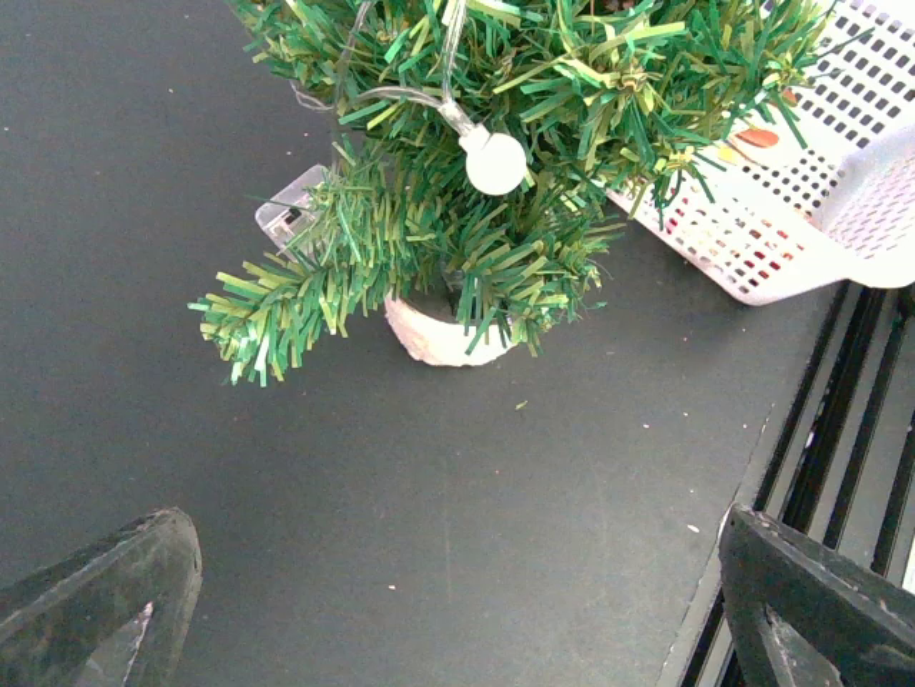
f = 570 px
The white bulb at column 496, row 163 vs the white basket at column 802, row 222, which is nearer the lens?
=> The white bulb
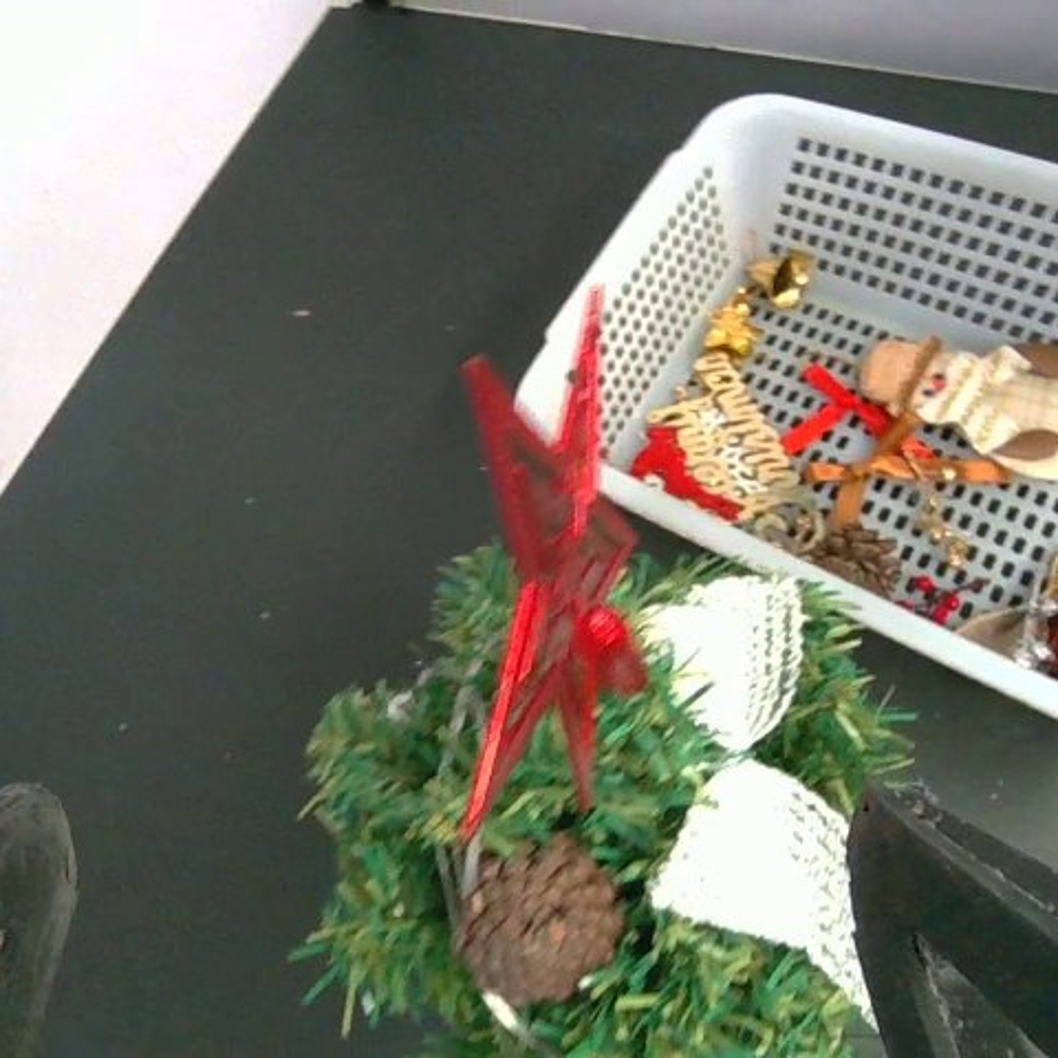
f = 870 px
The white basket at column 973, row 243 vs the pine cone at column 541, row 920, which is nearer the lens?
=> The pine cone
